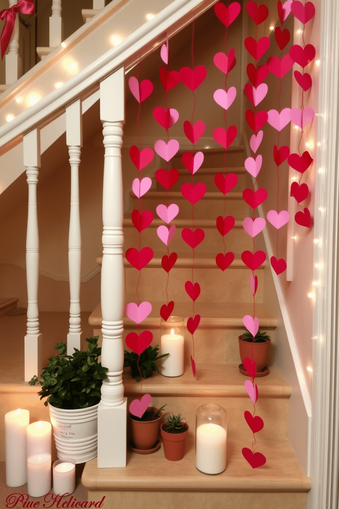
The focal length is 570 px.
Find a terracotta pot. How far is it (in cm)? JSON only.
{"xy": [145, 431], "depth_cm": 201.2}
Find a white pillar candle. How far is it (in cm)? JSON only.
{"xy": [15, 446], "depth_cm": 207.6}
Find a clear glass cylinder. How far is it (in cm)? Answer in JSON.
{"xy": [211, 439], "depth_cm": 190.8}
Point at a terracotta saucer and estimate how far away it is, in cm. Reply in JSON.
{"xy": [258, 373], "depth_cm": 220.4}
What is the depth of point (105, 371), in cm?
197.6
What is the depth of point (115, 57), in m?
1.925
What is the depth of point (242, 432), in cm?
215.8
